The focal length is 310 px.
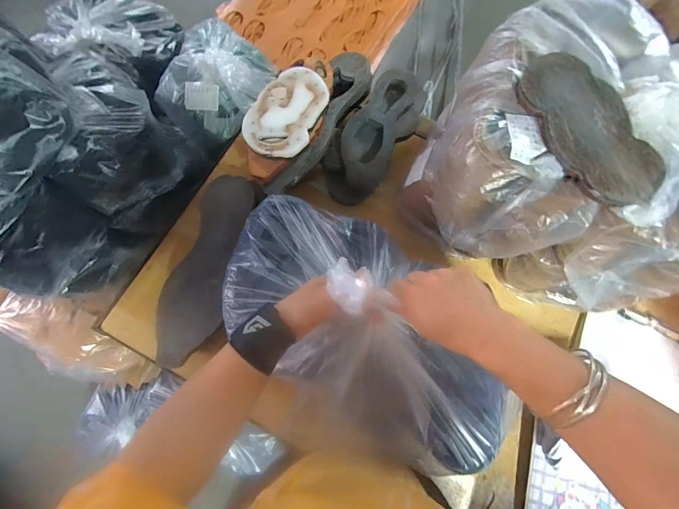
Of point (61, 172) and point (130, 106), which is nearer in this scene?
point (61, 172)

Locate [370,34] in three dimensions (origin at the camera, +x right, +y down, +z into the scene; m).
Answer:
(0.122, -0.883, 1.242)

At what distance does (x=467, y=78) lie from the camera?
1.461 ft

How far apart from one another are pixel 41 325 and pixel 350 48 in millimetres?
1301

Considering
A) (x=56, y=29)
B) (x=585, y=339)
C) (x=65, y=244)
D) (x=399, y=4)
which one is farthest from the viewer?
(x=399, y=4)

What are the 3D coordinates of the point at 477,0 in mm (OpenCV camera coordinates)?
(474, -873, 1066)

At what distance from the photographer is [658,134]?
0.33 metres

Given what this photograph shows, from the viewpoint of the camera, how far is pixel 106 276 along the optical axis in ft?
1.86

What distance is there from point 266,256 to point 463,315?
26.3cm

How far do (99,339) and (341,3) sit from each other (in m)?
1.42

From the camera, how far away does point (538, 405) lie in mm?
229

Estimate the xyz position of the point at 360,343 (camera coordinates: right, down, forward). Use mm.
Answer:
(25, 107, 372)

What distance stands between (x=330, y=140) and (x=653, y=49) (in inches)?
17.42

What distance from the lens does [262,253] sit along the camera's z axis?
42.2 cm

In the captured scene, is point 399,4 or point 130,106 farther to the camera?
point 399,4

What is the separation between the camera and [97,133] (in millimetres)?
435

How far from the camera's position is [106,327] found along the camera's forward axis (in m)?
0.52

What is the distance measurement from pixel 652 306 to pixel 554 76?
0.50 metres

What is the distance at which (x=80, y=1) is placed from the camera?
28.19 inches

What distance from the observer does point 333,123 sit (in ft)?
1.82

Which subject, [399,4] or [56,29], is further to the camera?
[399,4]

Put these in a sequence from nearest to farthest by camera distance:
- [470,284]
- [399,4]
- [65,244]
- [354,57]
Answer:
1. [470,284]
2. [65,244]
3. [354,57]
4. [399,4]

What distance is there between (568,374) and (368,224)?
0.29m
